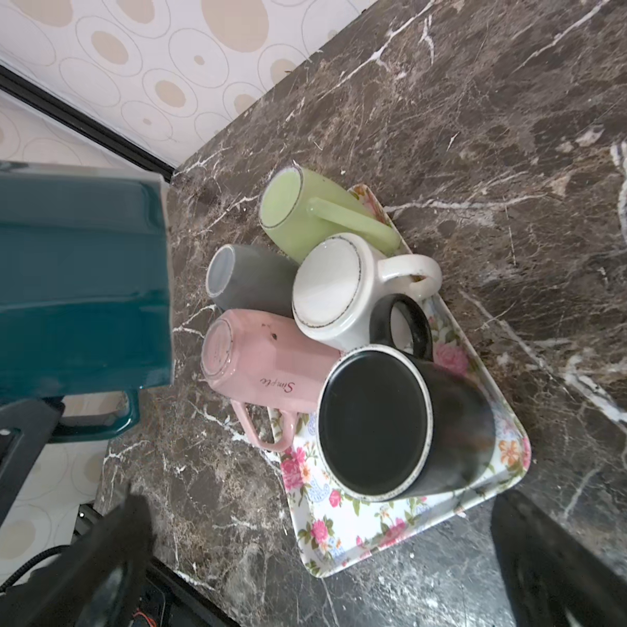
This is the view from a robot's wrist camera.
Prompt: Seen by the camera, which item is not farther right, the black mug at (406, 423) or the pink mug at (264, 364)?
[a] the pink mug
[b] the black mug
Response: a

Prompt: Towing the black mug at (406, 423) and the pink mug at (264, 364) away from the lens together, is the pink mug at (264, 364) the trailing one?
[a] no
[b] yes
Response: a

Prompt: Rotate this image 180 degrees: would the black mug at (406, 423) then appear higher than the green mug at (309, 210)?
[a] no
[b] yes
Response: b

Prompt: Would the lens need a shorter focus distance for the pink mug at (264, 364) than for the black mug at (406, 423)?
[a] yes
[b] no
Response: b

